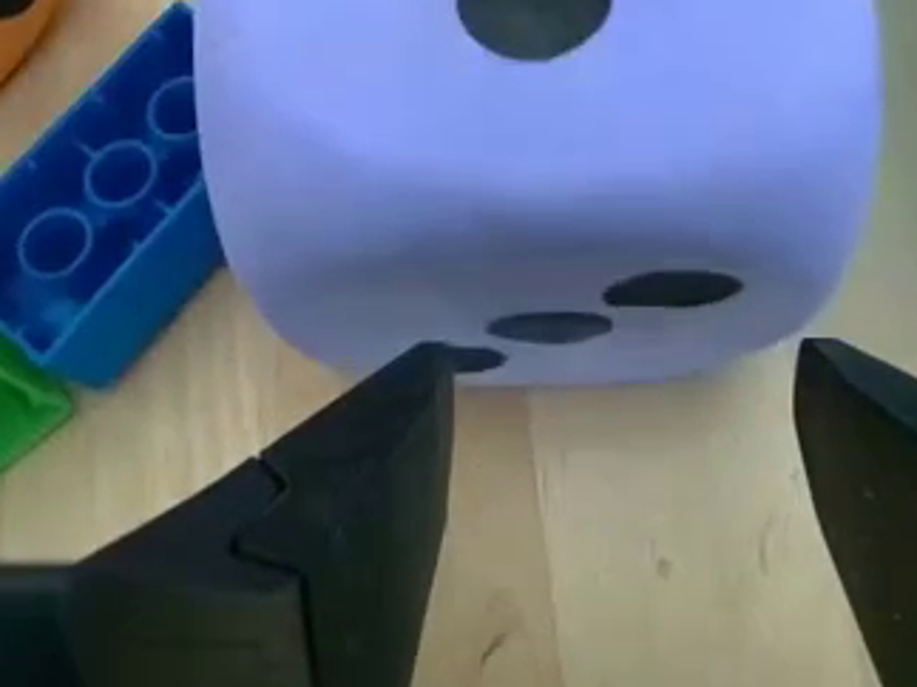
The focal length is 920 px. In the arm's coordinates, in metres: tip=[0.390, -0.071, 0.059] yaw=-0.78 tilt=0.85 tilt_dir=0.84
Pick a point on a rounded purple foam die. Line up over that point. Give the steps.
Rounded purple foam die: pixel (537, 66)
Where the gripper would land: (611, 474)
Gap right in the image ≈ -0.008 m
Gap up in the image ≈ 0.026 m
Image right, in the arm's axes = (cos(yaw), sin(yaw)) = (cos(-0.78), sin(-0.78)) = (0.711, -0.703)
Image up, in the arm's axes = (-sin(yaw), cos(yaw)) = (0.703, 0.711)
Move = gap right · image right + gap up · image up = -0.008 · (0.711, -0.703) + 0.026 · (0.703, 0.711) = (0.013, 0.024) m
New position = tip + move = (0.390, -0.071) + (0.013, 0.024) = (0.403, -0.047) m
Length of the move = √(0.013² + 0.024²) = 0.027 m
Lined up before the move (within 0.02 m)? 0.027 ≥ 0.02, so no
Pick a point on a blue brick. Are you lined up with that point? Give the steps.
Blue brick: pixel (78, 254)
Where the gripper would land: (611, 474)
Gap right in the image ≈ -0.092 m
Gap up in the image ≈ 0.034 m
Image right, in the arm's axes = (cos(yaw), sin(yaw)) = (cos(-0.78), sin(-0.78)) = (0.711, -0.703)
Image up, in the arm's axes = (-sin(yaw), cos(yaw)) = (0.703, 0.711)
Move = gap right · image right + gap up · image up = -0.092 · (0.711, -0.703) + 0.034 · (0.703, 0.711) = (-0.042, 0.089) m
New position = tip + move = (0.390, -0.071) + (-0.042, 0.089) = (0.348, 0.018) m
Length of the move = √((-0.042)² + 0.089²) = 0.098 m
Lined up (within 0.02 m)? 0.098 ≥ 0.02, so no
